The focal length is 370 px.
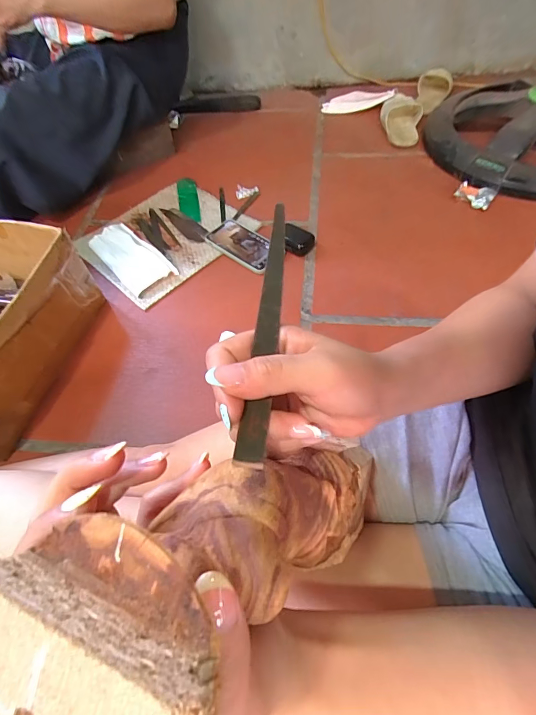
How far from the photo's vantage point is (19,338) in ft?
1.63

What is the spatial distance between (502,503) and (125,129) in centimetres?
97.5

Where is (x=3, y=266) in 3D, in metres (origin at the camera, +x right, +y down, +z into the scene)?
(-0.485, -0.167, 0.663)

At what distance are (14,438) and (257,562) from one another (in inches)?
20.73

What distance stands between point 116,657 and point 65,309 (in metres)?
0.60

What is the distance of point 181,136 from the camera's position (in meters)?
1.06

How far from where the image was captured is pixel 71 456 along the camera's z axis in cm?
45.3

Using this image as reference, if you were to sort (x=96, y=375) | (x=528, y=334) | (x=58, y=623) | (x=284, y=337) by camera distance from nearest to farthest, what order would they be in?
(x=58, y=623)
(x=284, y=337)
(x=528, y=334)
(x=96, y=375)

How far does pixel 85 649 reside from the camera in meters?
0.08

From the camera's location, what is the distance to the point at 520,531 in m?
0.28

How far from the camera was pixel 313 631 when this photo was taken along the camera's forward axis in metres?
0.19

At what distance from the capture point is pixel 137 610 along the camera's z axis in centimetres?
9.7

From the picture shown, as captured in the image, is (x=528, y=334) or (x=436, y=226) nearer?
(x=528, y=334)

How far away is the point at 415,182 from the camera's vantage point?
2.707 ft

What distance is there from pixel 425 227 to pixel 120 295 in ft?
2.03

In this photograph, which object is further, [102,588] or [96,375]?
[96,375]

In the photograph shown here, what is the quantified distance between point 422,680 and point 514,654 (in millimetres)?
61

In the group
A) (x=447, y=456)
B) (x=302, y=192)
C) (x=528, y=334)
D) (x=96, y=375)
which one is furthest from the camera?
(x=302, y=192)

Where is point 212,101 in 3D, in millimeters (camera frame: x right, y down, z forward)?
(-169, -781, 1101)

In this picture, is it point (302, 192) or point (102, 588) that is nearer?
point (102, 588)

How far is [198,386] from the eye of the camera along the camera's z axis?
56.4 centimetres

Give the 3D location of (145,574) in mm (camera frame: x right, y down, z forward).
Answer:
(-33, 58, 98)

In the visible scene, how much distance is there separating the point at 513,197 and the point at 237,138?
27.06 inches
